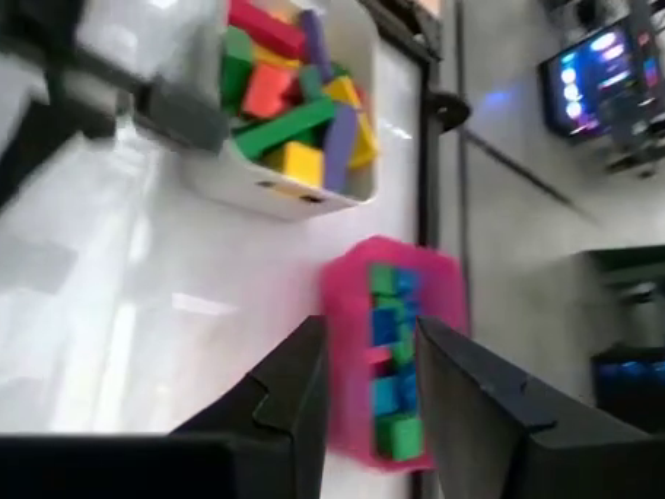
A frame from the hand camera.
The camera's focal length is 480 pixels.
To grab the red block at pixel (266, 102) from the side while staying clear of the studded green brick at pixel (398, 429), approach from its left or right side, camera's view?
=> left
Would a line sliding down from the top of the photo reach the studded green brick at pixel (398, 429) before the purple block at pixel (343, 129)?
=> no
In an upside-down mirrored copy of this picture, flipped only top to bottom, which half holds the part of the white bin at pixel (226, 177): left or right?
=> left
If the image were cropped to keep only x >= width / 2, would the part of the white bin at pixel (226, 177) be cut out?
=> yes
